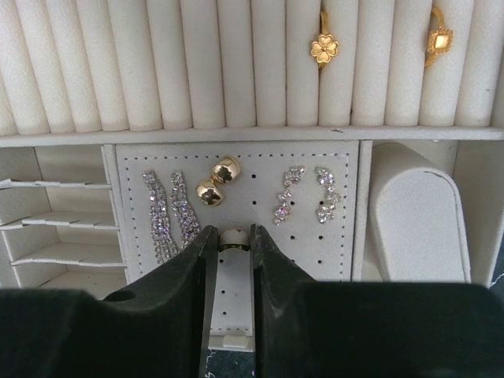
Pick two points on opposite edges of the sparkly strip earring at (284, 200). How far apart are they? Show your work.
True span ≈ 2.7 cm
Endpoints: (276, 224), (296, 166)
Span in the image = √((296 − 276)² + (224 − 166)²) = 61 px
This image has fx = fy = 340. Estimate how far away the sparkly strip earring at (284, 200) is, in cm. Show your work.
Depth = focal length × true span ÷ span in the image = 340 × 2.7 ÷ 61 = 15.0 cm
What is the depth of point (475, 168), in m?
0.145
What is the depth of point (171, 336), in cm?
6.3
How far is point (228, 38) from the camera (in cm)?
13.2
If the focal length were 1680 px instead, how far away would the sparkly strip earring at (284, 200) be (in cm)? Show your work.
Depth = focal length × true span ÷ span in the image = 1680 × 2.7 ÷ 61 = 74.4 cm
